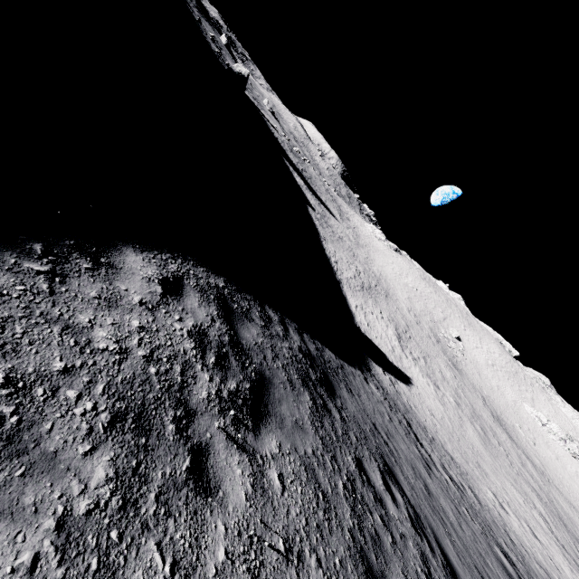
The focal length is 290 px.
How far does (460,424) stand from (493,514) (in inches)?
583

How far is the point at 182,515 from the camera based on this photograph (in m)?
2.11

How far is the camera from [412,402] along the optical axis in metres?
25.4

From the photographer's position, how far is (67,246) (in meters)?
2.87

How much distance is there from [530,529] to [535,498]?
427 inches

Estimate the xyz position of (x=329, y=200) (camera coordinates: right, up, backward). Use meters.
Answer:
(10.82, 23.95, -77.81)

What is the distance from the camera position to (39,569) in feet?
4.57

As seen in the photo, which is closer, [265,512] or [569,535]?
[265,512]

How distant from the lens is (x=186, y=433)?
259 centimetres

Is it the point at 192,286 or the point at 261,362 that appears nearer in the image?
the point at 192,286

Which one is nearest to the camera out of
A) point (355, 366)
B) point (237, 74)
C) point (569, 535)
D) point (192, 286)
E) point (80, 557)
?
point (80, 557)

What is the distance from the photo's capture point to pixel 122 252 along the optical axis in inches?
140

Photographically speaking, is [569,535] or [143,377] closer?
[143,377]

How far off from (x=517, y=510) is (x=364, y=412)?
77.4ft

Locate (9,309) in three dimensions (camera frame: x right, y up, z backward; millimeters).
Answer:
(-1965, -143, -2031)

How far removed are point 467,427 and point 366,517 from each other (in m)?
34.7

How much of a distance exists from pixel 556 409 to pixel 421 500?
79949 mm

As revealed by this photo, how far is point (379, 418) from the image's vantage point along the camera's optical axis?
11.2 meters

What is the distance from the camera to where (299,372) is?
620 centimetres

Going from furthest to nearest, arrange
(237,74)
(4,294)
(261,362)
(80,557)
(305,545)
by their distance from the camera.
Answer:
(237,74), (261,362), (305,545), (4,294), (80,557)

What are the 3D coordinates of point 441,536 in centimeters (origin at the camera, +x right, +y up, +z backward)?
(362, -588, -688)

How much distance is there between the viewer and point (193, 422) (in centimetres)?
273

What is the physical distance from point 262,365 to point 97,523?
310 cm
